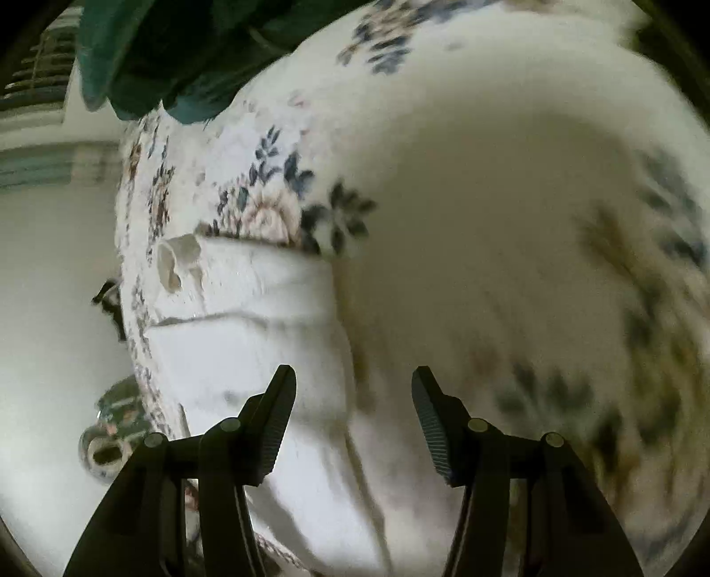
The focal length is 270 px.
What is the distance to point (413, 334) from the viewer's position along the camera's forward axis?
6.48 inches

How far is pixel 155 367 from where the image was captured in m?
0.513

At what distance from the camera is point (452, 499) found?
0.155 metres

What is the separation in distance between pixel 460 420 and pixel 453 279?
8.9 centimetres

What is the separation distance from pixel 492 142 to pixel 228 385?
338 mm

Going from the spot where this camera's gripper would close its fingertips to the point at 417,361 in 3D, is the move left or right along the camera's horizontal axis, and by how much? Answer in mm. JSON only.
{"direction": "right", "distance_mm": 38}

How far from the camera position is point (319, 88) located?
174 millimetres

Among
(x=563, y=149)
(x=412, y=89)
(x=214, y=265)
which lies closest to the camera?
(x=563, y=149)

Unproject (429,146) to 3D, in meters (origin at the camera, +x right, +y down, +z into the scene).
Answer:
(0.045, -0.092, 0.141)

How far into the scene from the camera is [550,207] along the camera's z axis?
11.0cm

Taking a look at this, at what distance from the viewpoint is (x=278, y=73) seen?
0.644 feet

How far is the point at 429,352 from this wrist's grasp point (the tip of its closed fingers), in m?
0.054

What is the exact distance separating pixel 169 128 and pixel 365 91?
45.0 centimetres

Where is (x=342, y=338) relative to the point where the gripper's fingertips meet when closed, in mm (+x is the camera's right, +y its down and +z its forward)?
(-10, -9, 63)

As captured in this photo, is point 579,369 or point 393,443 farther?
point 393,443

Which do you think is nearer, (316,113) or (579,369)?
(579,369)

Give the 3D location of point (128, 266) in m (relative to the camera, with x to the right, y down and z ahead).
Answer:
(-0.667, -0.099, 0.599)

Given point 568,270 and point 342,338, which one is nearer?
point 568,270

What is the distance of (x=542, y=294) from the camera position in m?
0.120

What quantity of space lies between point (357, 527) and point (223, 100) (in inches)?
20.29

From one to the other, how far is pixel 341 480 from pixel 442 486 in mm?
93

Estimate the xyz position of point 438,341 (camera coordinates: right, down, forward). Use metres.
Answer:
(0.050, 0.024, 0.156)

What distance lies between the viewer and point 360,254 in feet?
0.583

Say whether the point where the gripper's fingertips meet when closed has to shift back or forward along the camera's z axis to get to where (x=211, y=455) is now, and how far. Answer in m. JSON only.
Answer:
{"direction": "back", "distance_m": 0.071}

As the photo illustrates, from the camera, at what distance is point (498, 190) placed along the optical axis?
0.125 metres

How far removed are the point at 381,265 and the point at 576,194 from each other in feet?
0.415

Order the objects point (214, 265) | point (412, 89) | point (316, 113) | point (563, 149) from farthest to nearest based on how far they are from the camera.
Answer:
point (214, 265) > point (316, 113) > point (412, 89) > point (563, 149)
